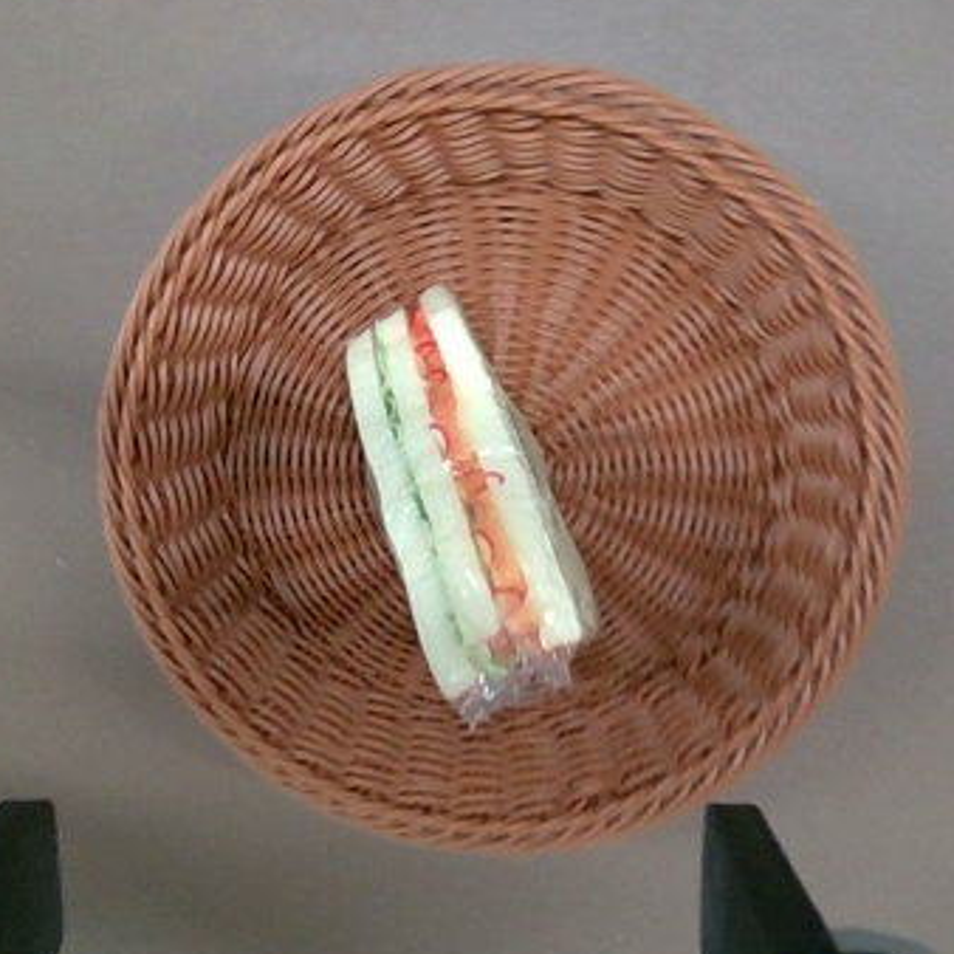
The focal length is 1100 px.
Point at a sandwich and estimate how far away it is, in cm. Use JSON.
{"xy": [464, 509], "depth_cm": 35.5}
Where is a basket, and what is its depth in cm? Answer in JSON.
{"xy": [746, 484], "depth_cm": 43.7}
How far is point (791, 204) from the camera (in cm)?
37.2
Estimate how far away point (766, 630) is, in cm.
42.8
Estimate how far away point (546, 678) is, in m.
0.342
